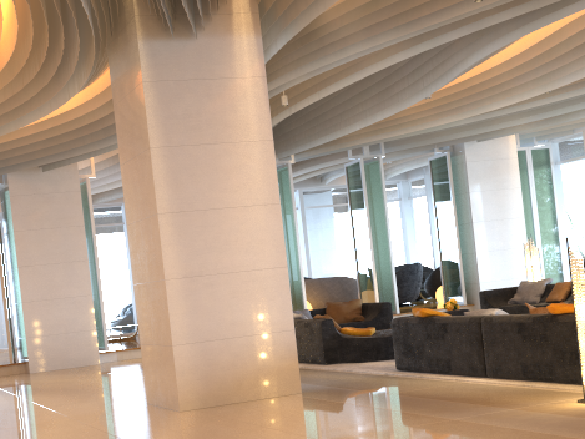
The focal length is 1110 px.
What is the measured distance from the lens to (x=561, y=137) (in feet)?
78.4

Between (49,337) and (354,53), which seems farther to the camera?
(49,337)

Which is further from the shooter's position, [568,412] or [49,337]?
[49,337]

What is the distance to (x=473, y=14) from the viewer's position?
10992 millimetres

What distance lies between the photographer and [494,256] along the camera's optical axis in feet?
75.0

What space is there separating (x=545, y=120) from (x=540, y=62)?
5.49 meters

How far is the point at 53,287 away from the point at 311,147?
5335 mm

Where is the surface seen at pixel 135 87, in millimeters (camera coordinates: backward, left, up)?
(-10742, 1516, 1262)

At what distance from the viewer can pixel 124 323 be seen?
90.7 ft

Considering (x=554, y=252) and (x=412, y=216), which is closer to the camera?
(x=554, y=252)

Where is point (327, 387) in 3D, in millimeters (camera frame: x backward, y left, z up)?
(-11093, -352, -1695)

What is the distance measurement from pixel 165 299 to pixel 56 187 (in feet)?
32.2

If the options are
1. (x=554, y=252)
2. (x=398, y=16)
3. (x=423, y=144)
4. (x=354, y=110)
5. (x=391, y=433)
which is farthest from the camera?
(x=554, y=252)

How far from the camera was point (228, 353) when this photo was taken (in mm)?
10537

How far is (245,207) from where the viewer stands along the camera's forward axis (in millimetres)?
10732

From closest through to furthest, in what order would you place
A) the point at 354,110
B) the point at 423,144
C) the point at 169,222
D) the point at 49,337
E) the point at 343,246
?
the point at 169,222, the point at 354,110, the point at 49,337, the point at 423,144, the point at 343,246

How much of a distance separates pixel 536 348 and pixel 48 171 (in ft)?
40.3

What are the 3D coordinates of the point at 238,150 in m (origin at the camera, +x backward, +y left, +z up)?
(-10.76, 0.52, 0.67)

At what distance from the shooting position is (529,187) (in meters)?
23.9

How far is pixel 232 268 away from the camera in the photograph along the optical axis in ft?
34.9

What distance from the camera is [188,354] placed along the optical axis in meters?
10.4

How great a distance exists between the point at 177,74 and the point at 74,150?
777cm

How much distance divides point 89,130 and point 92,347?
4601 mm
